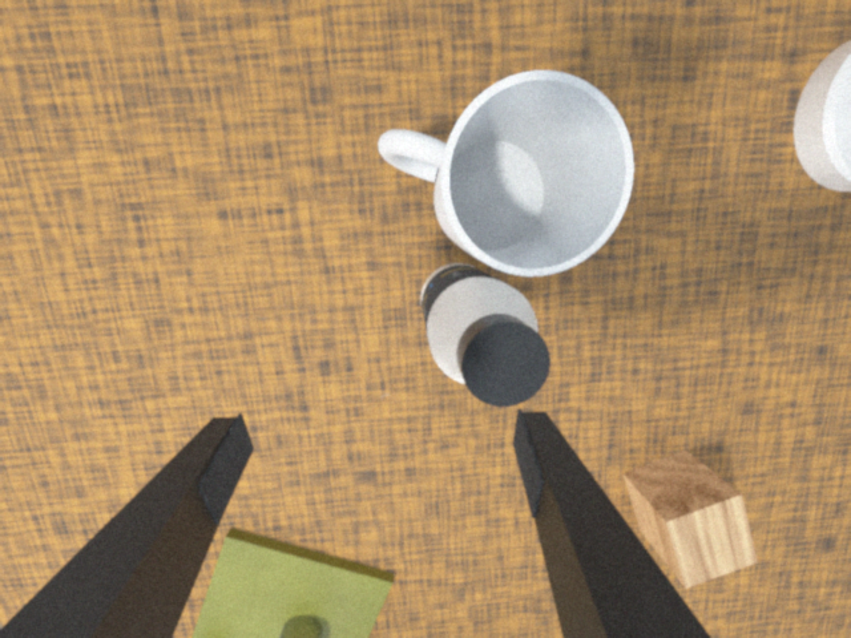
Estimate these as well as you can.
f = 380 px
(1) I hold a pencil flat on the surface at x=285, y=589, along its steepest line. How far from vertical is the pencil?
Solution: 90 deg.
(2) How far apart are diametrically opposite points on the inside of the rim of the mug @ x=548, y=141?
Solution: 71 mm.
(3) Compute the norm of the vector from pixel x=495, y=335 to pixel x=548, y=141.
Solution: 129 mm.
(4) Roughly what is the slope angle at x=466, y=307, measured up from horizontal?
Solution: 67 deg.
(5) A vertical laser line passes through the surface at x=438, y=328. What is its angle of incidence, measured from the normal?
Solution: 67 deg.
